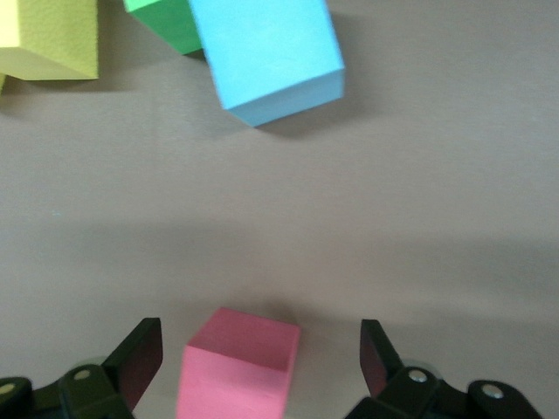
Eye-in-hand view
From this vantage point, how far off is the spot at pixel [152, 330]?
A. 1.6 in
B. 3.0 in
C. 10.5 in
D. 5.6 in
D
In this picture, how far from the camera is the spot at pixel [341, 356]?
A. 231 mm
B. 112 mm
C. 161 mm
A
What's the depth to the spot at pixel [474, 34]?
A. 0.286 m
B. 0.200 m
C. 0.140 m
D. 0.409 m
B
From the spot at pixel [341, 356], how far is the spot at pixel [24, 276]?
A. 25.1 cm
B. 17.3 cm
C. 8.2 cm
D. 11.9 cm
A
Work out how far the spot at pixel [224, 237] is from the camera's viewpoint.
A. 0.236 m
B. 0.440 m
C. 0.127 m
A
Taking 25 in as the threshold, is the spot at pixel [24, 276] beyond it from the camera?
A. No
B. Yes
A
